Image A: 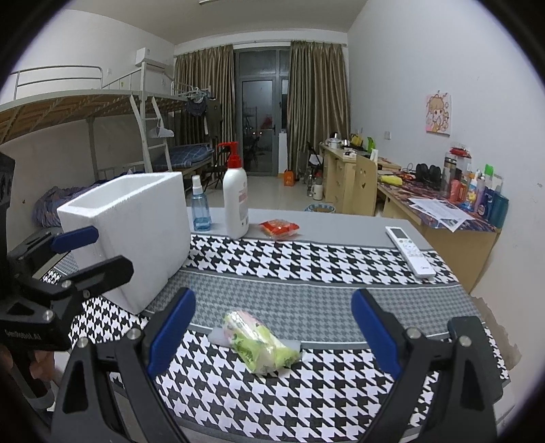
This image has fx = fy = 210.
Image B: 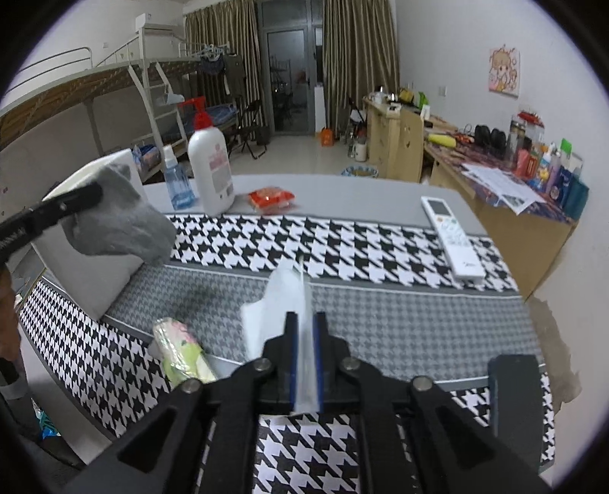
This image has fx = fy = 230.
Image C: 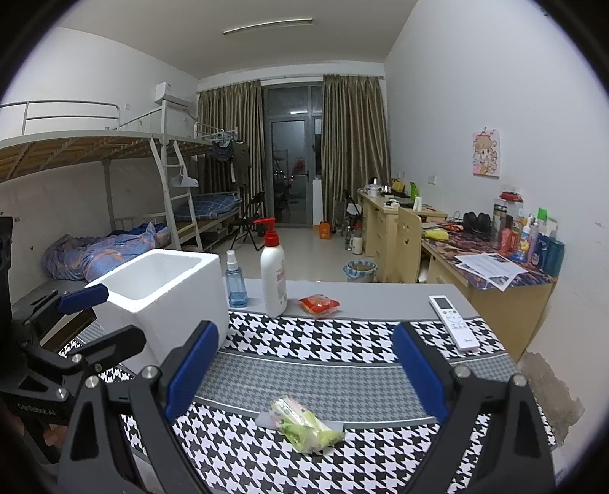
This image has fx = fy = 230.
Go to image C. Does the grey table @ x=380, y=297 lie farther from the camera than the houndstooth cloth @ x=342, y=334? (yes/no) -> Yes
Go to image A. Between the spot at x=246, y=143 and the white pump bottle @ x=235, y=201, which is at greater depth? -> The spot at x=246, y=143
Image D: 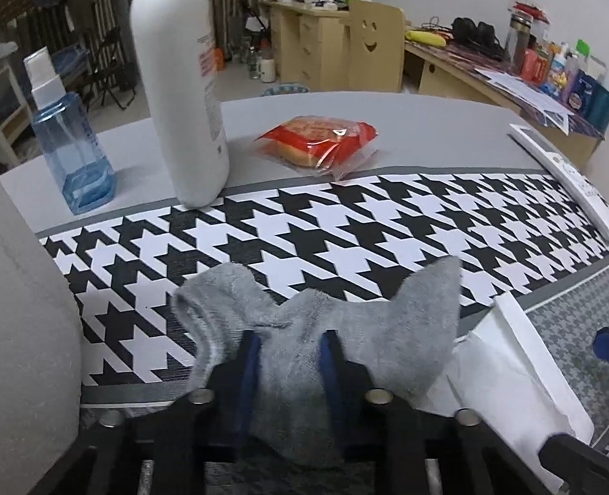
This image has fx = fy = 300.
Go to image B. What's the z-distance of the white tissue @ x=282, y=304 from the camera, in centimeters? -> 15.0cm
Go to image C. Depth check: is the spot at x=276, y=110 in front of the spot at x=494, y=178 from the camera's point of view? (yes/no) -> No
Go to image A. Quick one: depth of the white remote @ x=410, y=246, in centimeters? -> 35.9cm
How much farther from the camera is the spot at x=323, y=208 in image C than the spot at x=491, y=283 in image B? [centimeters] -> 347.5cm
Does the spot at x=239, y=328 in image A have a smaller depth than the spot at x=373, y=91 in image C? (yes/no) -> Yes
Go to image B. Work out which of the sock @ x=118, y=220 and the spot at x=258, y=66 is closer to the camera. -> The sock @ x=118, y=220
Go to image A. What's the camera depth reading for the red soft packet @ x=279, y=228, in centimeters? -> 41.7cm
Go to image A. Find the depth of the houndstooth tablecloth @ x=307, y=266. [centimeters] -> 34.4cm
